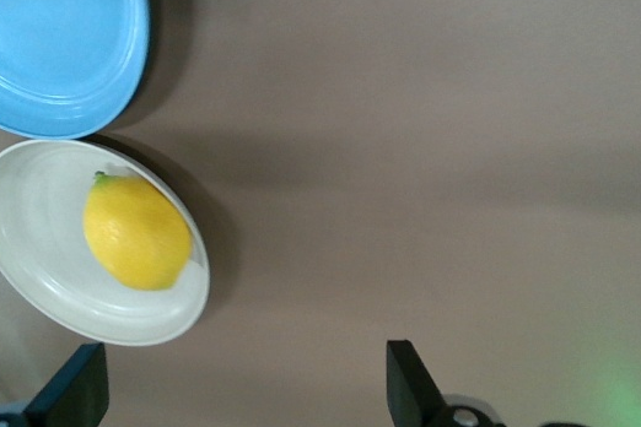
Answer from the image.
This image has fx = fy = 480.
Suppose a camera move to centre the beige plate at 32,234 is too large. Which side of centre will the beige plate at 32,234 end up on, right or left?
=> right
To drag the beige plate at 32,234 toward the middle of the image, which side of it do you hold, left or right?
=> right
